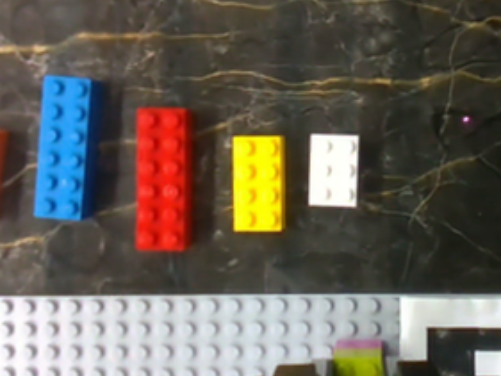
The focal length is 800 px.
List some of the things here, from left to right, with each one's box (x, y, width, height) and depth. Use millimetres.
blue lego brick: [34, 75, 69, 146], 269 mm
red lego brick: [136, 109, 58, 142], 269 mm
yellow lego brick: [234, 135, 51, 97], 269 mm
white lego brick: [308, 134, 50, 74], 269 mm

